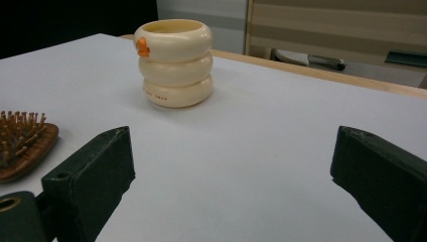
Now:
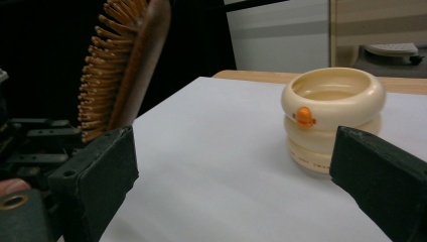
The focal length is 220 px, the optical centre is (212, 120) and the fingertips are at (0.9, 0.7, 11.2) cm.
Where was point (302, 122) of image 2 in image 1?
[141, 51]
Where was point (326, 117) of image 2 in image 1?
[157, 46]
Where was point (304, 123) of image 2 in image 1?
[142, 52]
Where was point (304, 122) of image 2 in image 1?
[142, 51]
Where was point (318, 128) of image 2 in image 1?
[155, 59]
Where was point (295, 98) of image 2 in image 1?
[141, 31]
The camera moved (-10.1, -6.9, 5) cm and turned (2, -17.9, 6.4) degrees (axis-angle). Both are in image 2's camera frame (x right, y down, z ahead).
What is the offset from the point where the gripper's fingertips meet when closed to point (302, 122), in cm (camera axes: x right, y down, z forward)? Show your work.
Match in image 1: (141, 51)
Lens distortion: small
With the camera's turn undone = (141, 51) rotated by (-2, 17.9, -6.4) degrees = (206, 67)
Shift in x = 206 − 302 = -96 px
Pixels from centre = 206 − 212 = -6 px
Depth = (focal length × move right − pixels from centre × move ahead) / shift = (220 × (-10.1) − (-6) × 5) / (-96) = (-2222 − (-30)) / (-96) = -2192 / (-96) = 22.8 cm
Right of the camera = (x − centre x) × depth / focal length = (302 − 212) × 22.8 / 220 = 9.3 cm
Down from the camera = (y − centre y) × depth / focal length = (122 − 120) × 22.8 / 220 = 0.2 cm
From the fingertips = (right, down, depth) − fingertips = (9.3, 0.2, 22.8) − (0.9, 0.7, 11.2) = (8.4, -0.5, 11.6) cm
If I closed now, would that point be between the fingertips? no
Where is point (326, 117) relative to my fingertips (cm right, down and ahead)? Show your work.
Match in image 1: (157, 46)
Lens distortion: small
With the camera's turn undone = (157, 46) rotated by (-2, 17.9, -6.4) degrees = (220, 59)
Shift in x = 220 − 326 = -106 px
Pixels from centre = 220 − 212 = 8 px
Depth = (focal length × move right − pixels from centre × move ahead) / shift = (220 × (-10.1) − 8 × 5) / (-106) = (-2222 − 40) / (-106) = -2262 / (-106) = 21.3 cm
Right of the camera = (x − centre x) × depth / focal length = (326 − 212) × 21.3 / 220 = 11.0 cm
Down from the camera = (y − centre y) × depth / focal length = (117 − 120) × 21.3 / 220 = -0.3 cm
From the fingertips = (right, down, depth) − fingertips = (11.0, -0.3, 21.3) − (0.9, 0.7, 11.2) = (10.1, -1.0, 10.1) cm
If I closed now, would that point be between the fingertips? no
